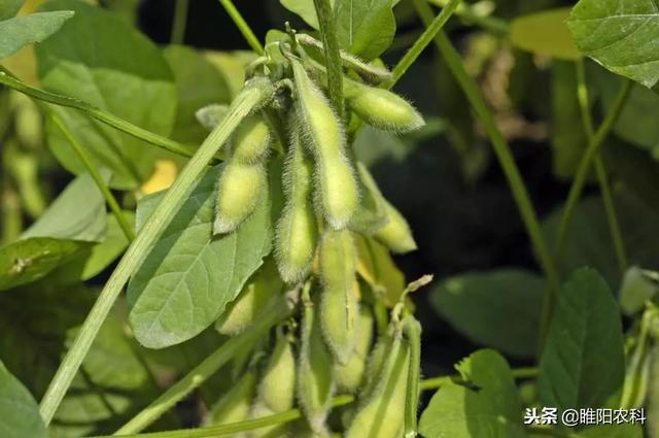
Query: Is the broad green leaf @ x=194, y=267 at less than 40 inches from the camera?
Result: Yes.
Query: Estimate how far from the lens the young pod @ x=326, y=150 is. I need it in inches. Reply in plain English.
Result: About 17.5 inches.
Query: The green stem @ x=145, y=244 and the young pod @ x=326, y=150: distance? I need it in inches. Reply in plain English.
Result: That's roughly 2.3 inches.
Query: Depth estimate for point x=578, y=18, please. I need it in inches. Reply in plain English.
Result: About 18.8 inches from the camera.
Query: From the camera's point of view, which is nearer: point x=314, y=116 or point x=90, y=72? Reply in plain English.
Result: It looks like point x=314, y=116 is nearer.
Query: distance from camera to the green stem @ x=145, y=244? I need it in inches. Reply in plain English.
Result: The depth is 17.0 inches.
Query: Not the pixel distance, the real one: how far is the broad green leaf @ x=194, y=267 from point x=90, y=72? I need it in inches. Reply in plain English.
Result: Around 5.4 inches, point to point.
